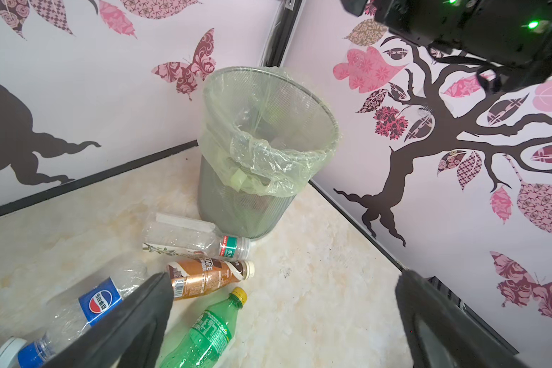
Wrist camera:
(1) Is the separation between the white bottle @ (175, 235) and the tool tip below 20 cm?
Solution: No
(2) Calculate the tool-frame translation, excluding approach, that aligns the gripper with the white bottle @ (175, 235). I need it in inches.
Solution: To center the white bottle @ (175, 235) on the tool axis, the gripper moves 7.8 in to the left and 9.8 in down.
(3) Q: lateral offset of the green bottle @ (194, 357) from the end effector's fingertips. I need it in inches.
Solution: 4.9 in to the left to line up with the green bottle @ (194, 357).
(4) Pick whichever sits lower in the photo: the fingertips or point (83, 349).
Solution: Point (83, 349) is lower in the photo.
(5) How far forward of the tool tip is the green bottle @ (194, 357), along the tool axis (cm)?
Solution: Looks like 12.1 cm.
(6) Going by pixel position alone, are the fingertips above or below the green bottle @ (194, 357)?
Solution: In the picture, the fingertips are above the green bottle @ (194, 357).
